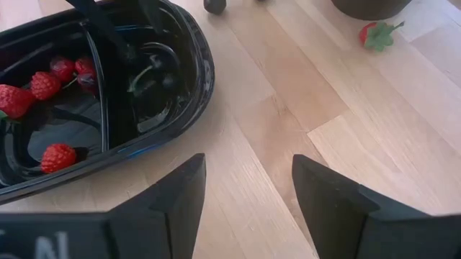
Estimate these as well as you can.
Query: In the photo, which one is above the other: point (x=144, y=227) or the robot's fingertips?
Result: The robot's fingertips
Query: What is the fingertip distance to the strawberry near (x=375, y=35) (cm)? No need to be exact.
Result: 20 cm
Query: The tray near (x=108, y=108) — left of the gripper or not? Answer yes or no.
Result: Yes
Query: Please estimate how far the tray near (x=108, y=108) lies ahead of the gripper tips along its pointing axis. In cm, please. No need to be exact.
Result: 9 cm
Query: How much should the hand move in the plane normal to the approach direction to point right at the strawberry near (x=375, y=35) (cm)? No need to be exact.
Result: Right 13 cm, up 6 cm
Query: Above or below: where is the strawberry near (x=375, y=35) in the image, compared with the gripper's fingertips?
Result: Above
